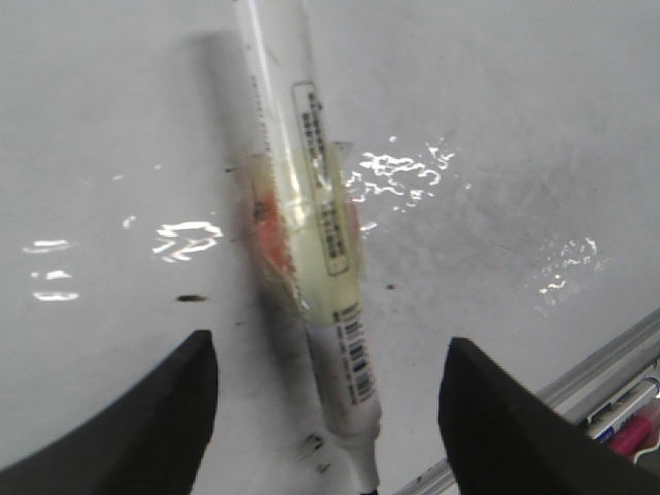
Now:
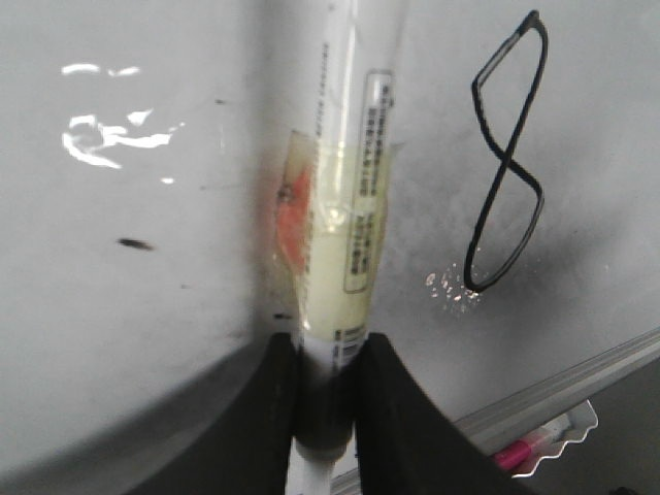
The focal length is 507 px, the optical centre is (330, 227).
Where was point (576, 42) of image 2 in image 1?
[530, 24]
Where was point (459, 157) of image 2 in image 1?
[449, 154]
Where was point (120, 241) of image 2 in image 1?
[178, 299]
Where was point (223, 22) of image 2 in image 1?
[212, 109]
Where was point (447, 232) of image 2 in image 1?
[461, 223]
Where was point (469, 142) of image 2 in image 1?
[455, 140]
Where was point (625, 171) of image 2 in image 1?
[628, 120]
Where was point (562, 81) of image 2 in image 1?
[528, 62]
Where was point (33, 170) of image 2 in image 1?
[102, 260]
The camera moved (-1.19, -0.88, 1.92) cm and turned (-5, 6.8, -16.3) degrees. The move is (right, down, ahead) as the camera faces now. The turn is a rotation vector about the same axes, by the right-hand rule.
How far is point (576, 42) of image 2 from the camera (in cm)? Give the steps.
In image 1: (530, 24)
Lens distortion: small
Without the rotation = (530, 24) rotated by (5, -6.8, 16.3) degrees = (523, 38)
Shift in x = 523 - 576 = -53 px
Pixels from centre = 523 - 330 = 193 px
Depth = (focal length × move right - pixels from centre × move ahead) / shift = (507 × (-1.19) - 193 × 1.92) / (-53) = (-603.33 - 370.56) / (-53) = -973.89 / (-53) = 18.4 cm
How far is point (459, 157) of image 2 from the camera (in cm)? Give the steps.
In image 1: (449, 154)
Lens distortion: small
Without the rotation = (449, 154) rotated by (5, -6.8, 16.3) degrees = (411, 139)
Shift in x = 411 - 459 = -48 px
Pixels from centre = 411 - 330 = 81 px
Depth = (focal length × move right - pixels from centre × move ahead) / shift = (507 × (-1.19) - 81 × 1.92) / (-48) = (-603.33 - 155.52) / (-48) = -758.85 / (-48) = 15.8 cm
